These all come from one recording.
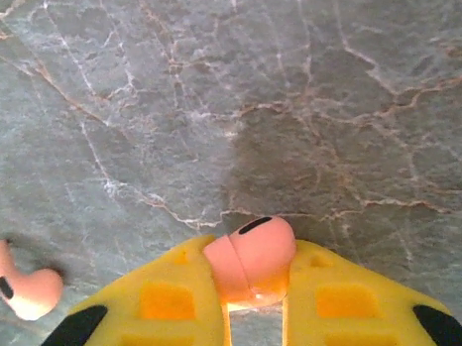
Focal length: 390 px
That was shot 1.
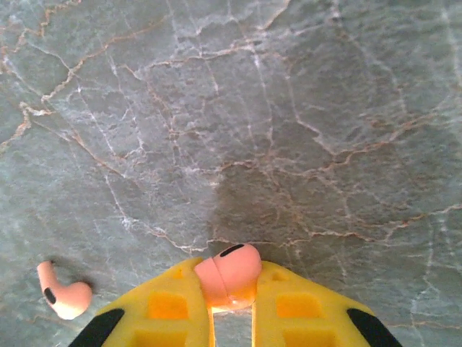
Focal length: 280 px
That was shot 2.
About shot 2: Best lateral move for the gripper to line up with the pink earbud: left.
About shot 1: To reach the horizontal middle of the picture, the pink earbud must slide right.
